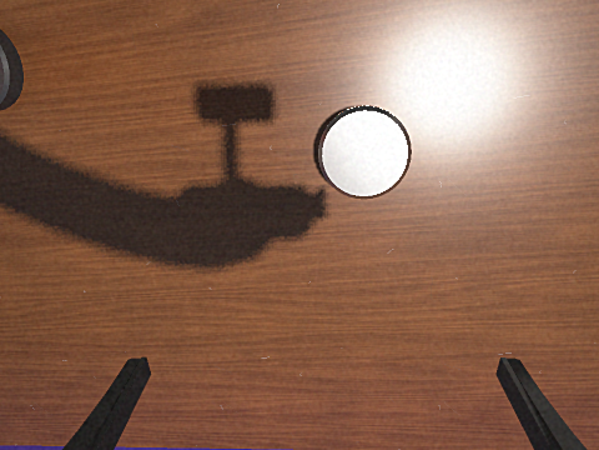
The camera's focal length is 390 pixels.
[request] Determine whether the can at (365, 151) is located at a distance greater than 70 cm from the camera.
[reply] No
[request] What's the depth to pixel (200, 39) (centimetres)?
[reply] 37.0 cm
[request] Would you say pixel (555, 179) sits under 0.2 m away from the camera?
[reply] No
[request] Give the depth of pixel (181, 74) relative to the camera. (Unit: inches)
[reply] 15.1 in
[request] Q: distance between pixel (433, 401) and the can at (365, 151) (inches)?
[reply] 12.7 in
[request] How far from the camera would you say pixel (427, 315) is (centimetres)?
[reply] 42.9 cm
